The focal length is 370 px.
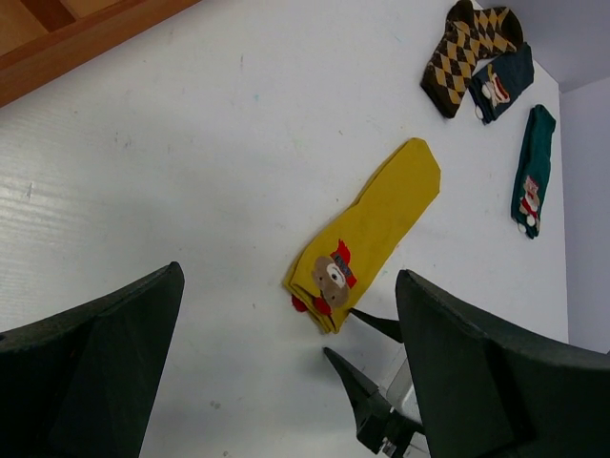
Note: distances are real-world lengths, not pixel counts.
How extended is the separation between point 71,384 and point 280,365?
0.895 feet

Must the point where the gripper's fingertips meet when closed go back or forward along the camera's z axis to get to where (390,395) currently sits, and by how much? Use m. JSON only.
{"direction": "forward", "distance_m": 0.061}

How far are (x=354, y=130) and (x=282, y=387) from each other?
0.912 ft

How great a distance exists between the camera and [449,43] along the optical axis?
535 millimetres

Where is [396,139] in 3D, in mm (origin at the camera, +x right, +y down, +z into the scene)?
(114, -113, 459)

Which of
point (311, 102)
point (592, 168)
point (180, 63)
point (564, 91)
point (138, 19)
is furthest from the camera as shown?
point (564, 91)

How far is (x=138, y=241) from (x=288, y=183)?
147 mm

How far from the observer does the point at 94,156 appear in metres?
0.26

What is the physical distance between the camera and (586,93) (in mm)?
797

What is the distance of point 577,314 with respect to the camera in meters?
0.72

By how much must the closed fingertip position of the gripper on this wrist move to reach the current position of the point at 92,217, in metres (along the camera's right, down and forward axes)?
(-0.142, -0.028, 0.110)

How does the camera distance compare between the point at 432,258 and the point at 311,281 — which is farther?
the point at 432,258

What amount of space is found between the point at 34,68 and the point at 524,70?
753 mm

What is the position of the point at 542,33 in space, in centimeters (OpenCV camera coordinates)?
(43.9, -36.3, 67.7)

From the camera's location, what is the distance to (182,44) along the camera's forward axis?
31.0 cm

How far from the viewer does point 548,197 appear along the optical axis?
71.0 cm

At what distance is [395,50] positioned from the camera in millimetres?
476

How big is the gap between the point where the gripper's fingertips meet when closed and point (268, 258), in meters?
0.19

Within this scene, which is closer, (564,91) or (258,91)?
(258,91)

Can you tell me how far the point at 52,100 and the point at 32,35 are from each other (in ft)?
0.14

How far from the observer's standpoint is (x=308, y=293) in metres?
0.35

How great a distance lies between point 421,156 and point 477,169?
14.5cm

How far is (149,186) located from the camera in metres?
0.28

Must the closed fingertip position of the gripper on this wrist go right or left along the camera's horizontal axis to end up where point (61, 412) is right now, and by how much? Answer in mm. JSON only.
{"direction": "left", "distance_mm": 44}

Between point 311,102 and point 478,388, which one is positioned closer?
point 478,388

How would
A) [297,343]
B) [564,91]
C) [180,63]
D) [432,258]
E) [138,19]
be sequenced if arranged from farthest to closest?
[564,91]
[432,258]
[297,343]
[180,63]
[138,19]

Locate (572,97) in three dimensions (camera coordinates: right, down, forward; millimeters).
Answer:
(596, -296, 817)
